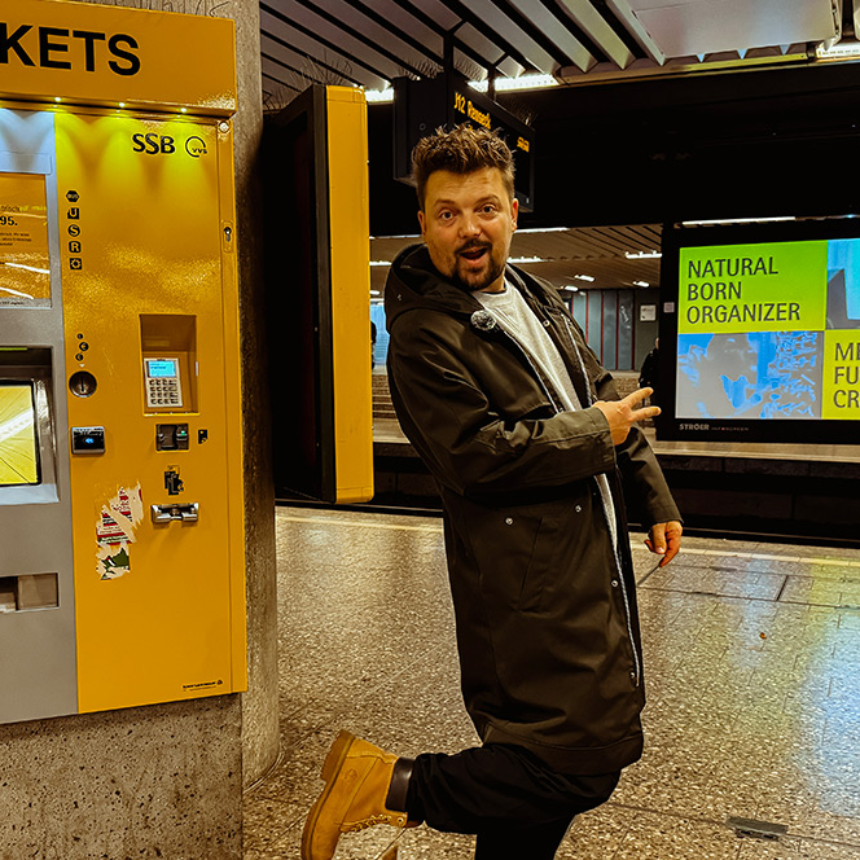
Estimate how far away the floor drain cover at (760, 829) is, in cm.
270.1
